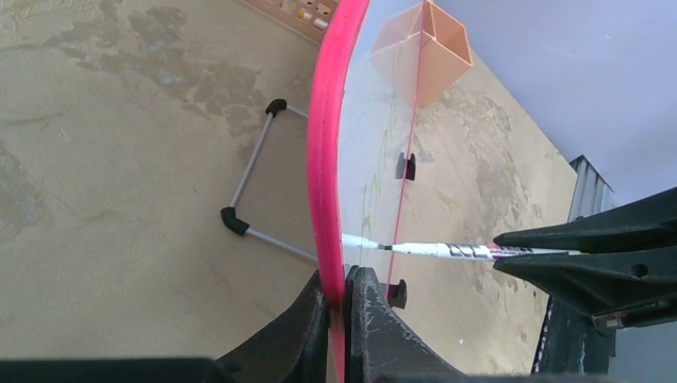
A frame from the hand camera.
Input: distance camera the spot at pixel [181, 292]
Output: 31.9 centimetres from the camera.
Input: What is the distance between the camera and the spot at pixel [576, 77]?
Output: The depth is 80.4 centimetres.
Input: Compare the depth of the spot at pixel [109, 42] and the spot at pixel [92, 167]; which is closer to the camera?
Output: Looks like the spot at pixel [92, 167].
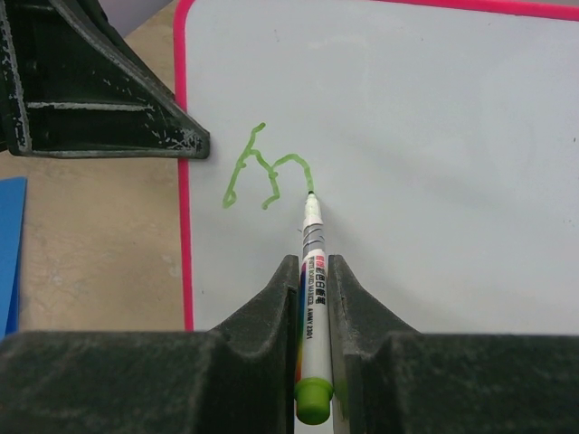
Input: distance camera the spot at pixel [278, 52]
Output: 19.6 centimetres from the camera.
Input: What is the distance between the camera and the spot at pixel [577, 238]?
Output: The depth is 21.2 centimetres.
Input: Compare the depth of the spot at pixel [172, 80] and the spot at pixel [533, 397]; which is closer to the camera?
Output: Looks like the spot at pixel [533, 397].
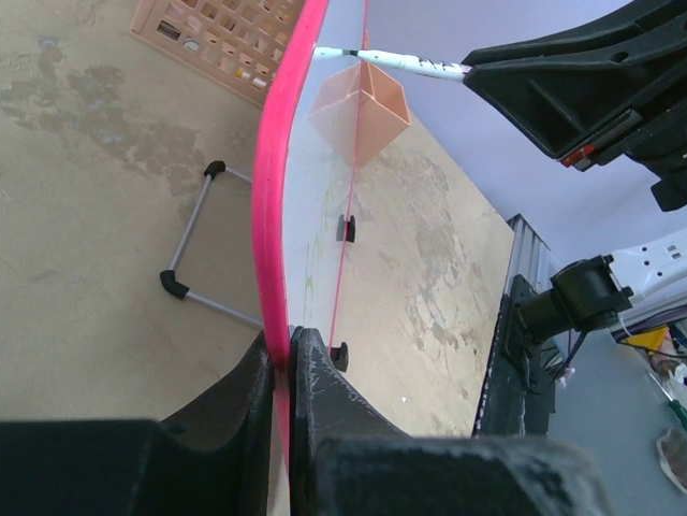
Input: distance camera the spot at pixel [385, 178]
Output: 66.3 centimetres from the camera.
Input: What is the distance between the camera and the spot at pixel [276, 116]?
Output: The depth is 9.3 centimetres.
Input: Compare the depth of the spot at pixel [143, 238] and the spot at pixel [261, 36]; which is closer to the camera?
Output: Looks like the spot at pixel [143, 238].
